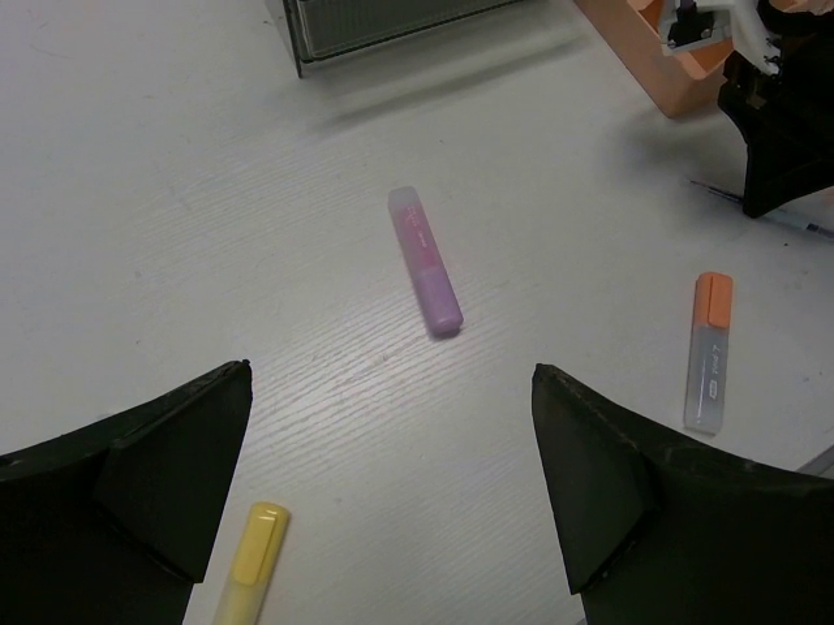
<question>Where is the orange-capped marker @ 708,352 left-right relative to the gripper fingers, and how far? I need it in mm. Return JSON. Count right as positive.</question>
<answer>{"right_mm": 214}</answer>
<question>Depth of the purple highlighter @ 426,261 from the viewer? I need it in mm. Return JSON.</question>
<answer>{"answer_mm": 364}</answer>
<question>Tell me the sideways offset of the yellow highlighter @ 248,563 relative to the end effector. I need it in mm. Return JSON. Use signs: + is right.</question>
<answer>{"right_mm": -87}</answer>
